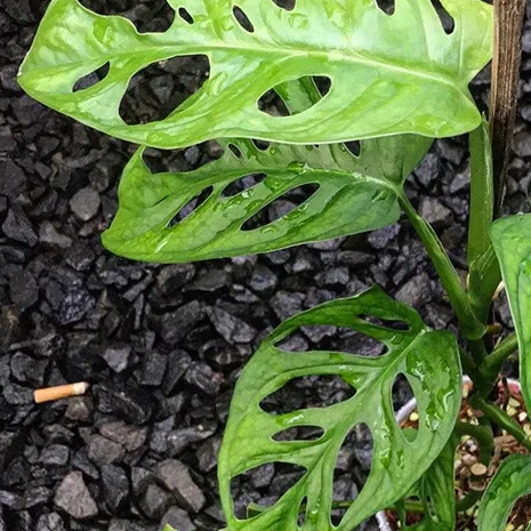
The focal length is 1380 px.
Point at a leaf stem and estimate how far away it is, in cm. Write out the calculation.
Location: (445, 274)
Endpoints: (403, 193), (482, 350)
Size in the image = √((482 − 403)² + (350 − 193)²) = 176 px
True size ≈ 7.8 cm
Depth = focal length × true size ÷ size in the image = 1380 × 7.8 ÷ 176 = 61.2 cm
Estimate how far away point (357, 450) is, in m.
0.81
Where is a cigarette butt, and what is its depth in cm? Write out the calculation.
Location: (59, 392)
Endpoints: (34, 397), (87, 386)
Size in the image = √((87 − 34)² + (397 − 386)²) = 54 px
True size ≈ 3.2 cm
Depth = focal length × true size ÷ size in the image = 1380 × 3.2 ÷ 54 = 81.8 cm
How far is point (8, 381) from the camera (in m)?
0.84
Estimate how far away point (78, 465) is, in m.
0.82
